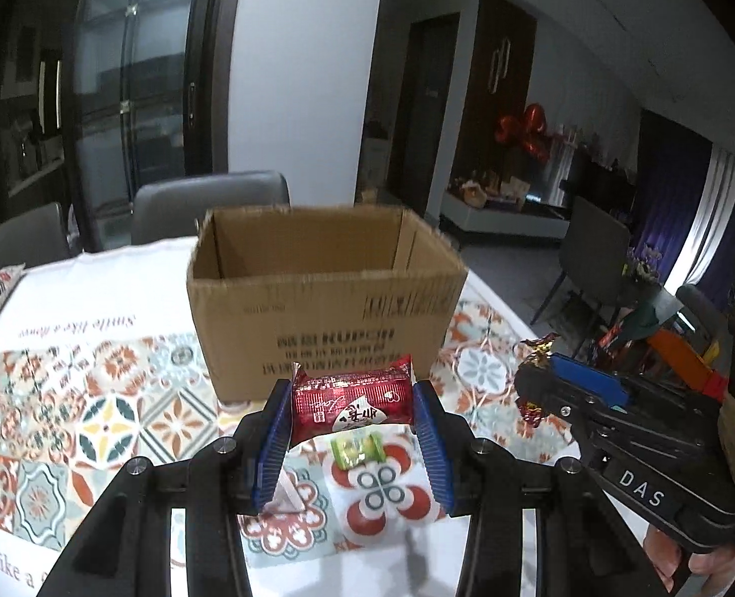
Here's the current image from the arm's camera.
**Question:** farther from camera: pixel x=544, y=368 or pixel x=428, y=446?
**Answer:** Pixel x=544, y=368

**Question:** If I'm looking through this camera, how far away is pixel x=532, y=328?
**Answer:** Approx. 1695 millimetres

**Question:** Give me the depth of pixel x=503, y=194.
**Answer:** Approx. 2386 millimetres

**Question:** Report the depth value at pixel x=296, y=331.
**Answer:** Approx. 244 millimetres

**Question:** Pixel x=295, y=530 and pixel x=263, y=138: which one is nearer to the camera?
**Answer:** Pixel x=295, y=530

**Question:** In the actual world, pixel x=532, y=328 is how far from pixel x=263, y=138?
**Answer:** Approx. 1767 millimetres

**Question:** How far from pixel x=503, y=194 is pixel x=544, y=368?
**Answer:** Approx. 2659 millimetres

